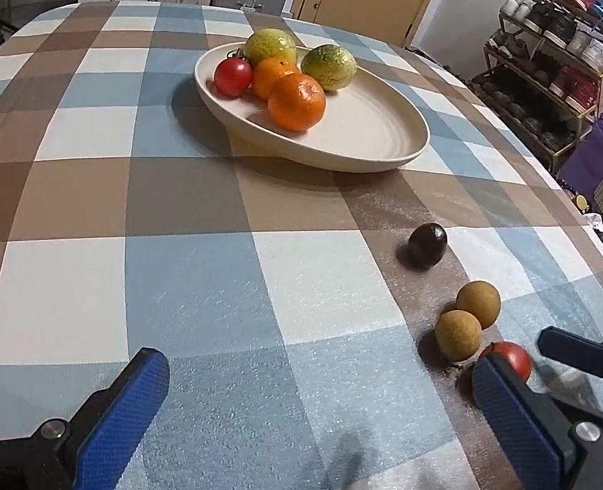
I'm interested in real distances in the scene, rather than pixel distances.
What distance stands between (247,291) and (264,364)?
3.7cm

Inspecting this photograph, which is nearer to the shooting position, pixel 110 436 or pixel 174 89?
pixel 110 436

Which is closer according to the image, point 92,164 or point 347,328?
point 347,328

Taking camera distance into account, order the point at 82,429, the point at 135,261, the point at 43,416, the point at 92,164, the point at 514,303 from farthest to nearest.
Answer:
the point at 514,303 → the point at 92,164 → the point at 135,261 → the point at 43,416 → the point at 82,429

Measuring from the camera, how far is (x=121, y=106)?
0.238m

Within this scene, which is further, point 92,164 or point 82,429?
point 92,164

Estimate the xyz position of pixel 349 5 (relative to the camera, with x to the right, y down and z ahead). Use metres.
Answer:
(0.298, -1.613, 2.063)

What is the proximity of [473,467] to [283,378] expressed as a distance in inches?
3.95

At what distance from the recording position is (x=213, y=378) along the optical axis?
13.6 cm

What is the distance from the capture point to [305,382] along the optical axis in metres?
0.146

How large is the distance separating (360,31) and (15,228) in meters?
2.648

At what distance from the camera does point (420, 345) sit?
174 millimetres

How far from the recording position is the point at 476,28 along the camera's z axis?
1873 mm

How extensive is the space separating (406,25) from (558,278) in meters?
2.658

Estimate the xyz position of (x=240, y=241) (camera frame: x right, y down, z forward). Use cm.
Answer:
(-3.1, -0.2, 18.7)

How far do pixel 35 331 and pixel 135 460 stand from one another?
0.068m

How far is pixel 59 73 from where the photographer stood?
0.819 ft

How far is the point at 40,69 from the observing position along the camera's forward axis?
0.248 meters

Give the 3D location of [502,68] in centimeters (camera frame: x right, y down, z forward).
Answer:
(107.3, -96.5, 159.5)

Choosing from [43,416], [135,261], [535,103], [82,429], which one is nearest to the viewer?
[82,429]

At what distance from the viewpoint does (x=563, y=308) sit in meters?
0.232

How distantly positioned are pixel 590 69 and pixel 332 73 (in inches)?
58.74

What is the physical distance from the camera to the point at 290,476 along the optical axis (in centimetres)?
11.7
